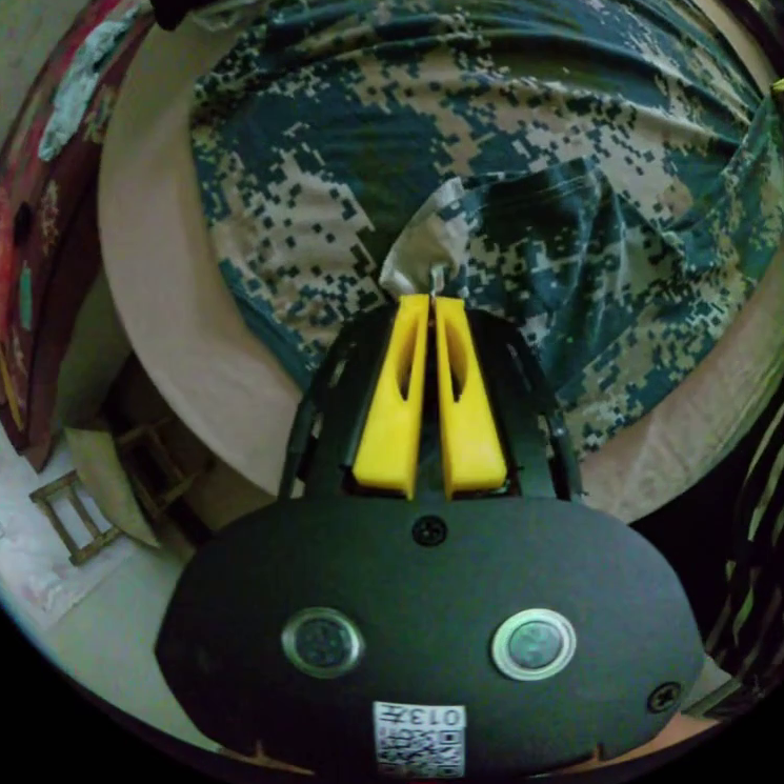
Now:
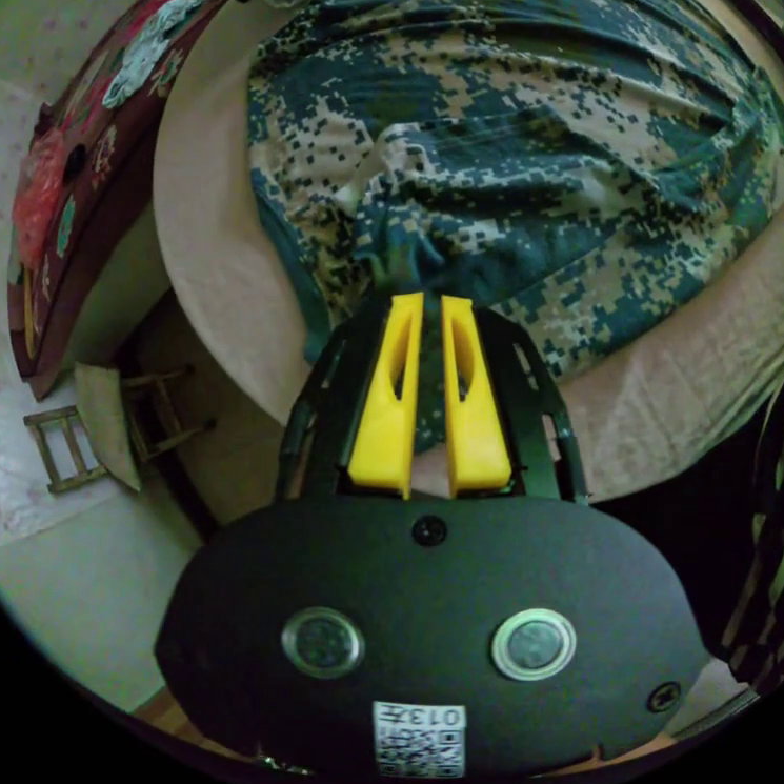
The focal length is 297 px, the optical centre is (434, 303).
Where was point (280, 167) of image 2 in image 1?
[254, 253]
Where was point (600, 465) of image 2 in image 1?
[627, 498]
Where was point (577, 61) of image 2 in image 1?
[587, 87]
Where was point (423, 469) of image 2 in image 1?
hidden
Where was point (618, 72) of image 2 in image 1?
[629, 97]
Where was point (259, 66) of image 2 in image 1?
[200, 112]
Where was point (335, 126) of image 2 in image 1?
[313, 195]
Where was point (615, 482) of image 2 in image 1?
[638, 507]
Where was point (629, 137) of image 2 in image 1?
[648, 180]
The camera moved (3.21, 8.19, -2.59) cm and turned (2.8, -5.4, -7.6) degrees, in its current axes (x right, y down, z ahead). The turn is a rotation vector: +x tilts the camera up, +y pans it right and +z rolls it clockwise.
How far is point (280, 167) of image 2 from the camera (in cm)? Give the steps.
In image 1: (254, 253)
Lens distortion: too large to triangulate
Estimated depth: about 23.5 cm
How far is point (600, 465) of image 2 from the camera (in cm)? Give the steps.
In image 1: (627, 498)
Lens distortion: too large to triangulate
Estimated depth: about 21.0 cm
